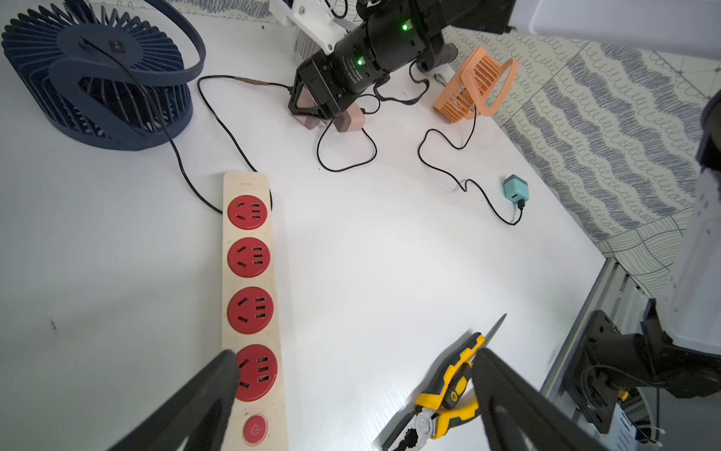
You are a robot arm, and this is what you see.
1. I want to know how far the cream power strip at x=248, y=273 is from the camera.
22.4 centimetres.
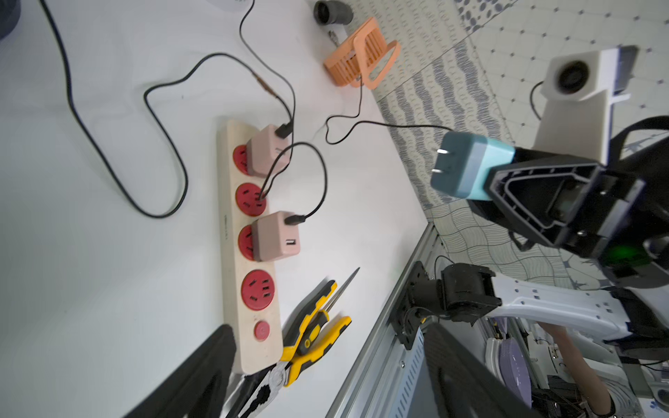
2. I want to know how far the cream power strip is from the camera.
22.8 centimetres.
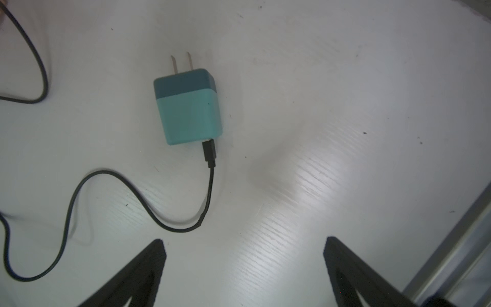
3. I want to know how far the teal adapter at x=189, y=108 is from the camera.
12.6 centimetres.
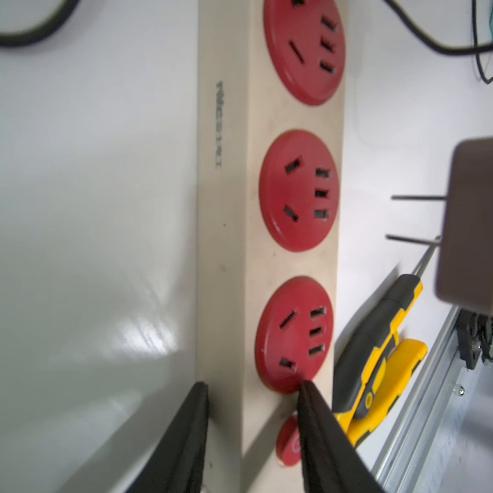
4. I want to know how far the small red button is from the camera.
9.0 centimetres.
